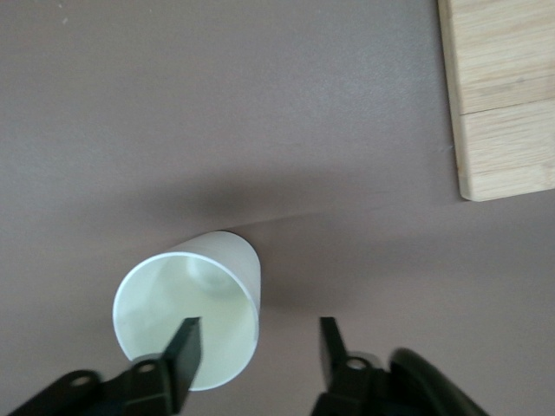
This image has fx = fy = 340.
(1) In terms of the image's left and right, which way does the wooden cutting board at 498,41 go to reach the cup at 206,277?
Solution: left
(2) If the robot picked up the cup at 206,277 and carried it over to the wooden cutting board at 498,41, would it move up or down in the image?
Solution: up
